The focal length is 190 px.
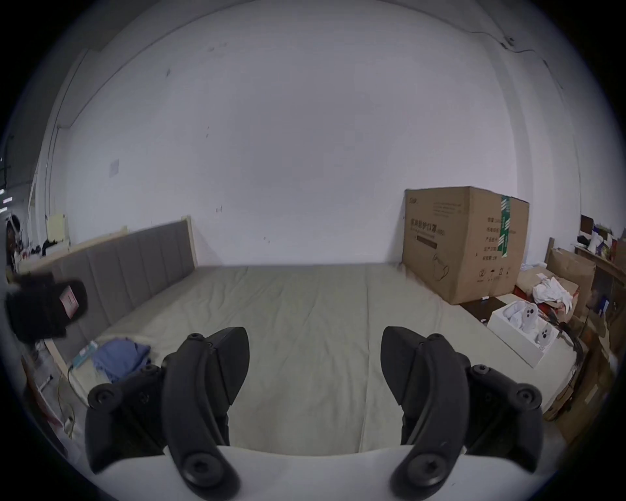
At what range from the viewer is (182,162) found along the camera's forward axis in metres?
1.056

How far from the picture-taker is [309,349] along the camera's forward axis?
492 mm

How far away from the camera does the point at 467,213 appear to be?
547 mm

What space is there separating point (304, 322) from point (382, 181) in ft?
3.175

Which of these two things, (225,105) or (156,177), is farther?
(156,177)

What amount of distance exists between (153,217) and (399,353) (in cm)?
178.6

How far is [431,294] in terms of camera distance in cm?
73.6

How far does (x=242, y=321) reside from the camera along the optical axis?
2.021 ft

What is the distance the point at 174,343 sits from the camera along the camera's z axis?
457 millimetres

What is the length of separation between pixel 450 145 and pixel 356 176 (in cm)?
80.6

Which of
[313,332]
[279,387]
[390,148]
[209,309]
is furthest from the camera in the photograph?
[390,148]

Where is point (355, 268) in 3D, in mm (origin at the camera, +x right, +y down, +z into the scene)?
(259, 109, 1104)

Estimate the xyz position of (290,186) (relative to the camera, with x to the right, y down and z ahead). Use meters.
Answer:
(-0.138, -0.405, 1.112)

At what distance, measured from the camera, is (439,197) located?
0.727m

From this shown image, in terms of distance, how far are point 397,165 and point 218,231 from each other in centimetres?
129.6

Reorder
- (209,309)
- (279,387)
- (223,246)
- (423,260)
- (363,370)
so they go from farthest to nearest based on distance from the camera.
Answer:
(223,246) > (423,260) > (209,309) > (363,370) > (279,387)

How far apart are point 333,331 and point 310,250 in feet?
2.316

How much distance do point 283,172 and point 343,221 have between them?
1.635 ft

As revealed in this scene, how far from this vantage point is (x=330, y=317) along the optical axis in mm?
646

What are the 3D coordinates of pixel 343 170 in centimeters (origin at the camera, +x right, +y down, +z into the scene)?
(19.3, -50.5, 107.8)

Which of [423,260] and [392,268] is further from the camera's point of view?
[392,268]

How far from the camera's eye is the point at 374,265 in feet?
3.810

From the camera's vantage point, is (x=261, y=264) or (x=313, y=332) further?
(x=261, y=264)
